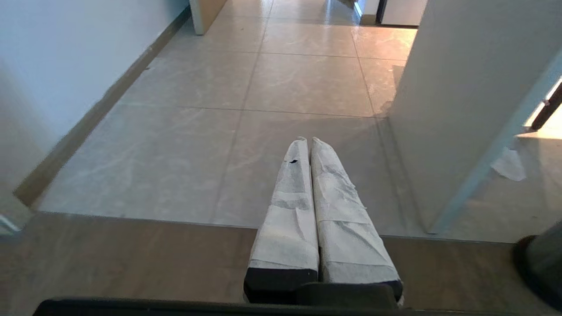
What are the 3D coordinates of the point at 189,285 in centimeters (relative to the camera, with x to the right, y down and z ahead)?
(-23.9, 32.6, 74.8)

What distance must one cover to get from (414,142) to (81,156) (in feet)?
4.041

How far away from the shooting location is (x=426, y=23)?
946 millimetres

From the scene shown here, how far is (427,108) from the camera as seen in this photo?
0.914 metres

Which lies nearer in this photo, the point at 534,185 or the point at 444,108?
the point at 444,108

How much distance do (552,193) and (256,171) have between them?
106.4 cm

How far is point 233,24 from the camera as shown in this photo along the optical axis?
2073 millimetres

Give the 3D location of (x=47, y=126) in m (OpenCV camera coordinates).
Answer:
(-0.808, -0.126, 0.986)

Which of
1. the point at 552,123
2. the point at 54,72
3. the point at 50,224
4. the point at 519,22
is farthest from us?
the point at 552,123

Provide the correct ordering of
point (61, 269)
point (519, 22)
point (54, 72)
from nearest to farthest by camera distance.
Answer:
point (519, 22) < point (61, 269) < point (54, 72)

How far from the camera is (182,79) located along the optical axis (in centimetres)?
150.3

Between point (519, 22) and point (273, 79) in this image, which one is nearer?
point (519, 22)

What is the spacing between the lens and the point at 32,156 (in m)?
0.934

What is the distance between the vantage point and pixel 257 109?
4.357 feet

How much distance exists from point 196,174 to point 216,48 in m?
1.066

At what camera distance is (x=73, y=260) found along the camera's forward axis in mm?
790

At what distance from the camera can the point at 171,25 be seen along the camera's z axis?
6.102 feet

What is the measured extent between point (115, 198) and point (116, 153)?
0.230m

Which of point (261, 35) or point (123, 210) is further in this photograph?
point (261, 35)

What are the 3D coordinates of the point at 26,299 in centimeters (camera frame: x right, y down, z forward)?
(-63.9, 34.6, 71.8)

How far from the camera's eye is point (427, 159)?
2.962ft

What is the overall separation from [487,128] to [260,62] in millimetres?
1288

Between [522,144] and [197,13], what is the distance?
6.159ft
